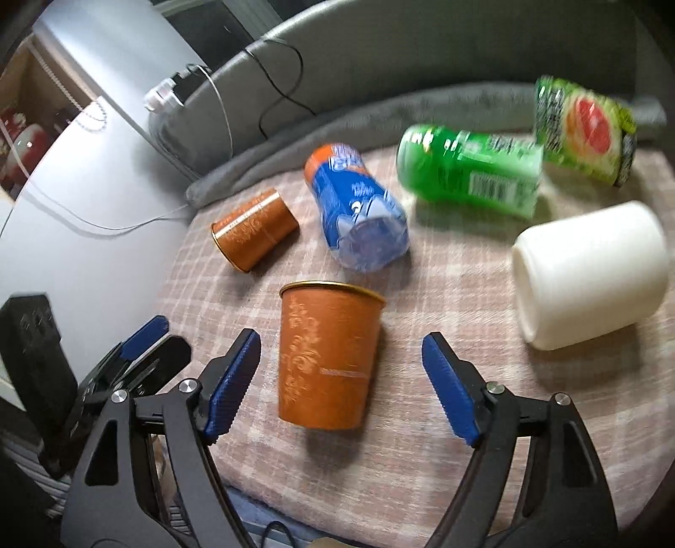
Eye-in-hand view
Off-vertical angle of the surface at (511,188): 31 degrees
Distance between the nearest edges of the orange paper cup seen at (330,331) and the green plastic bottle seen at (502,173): 9.3cm
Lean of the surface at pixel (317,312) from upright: 65 degrees
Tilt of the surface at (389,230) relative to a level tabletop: 88 degrees
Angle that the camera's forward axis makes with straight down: 41 degrees
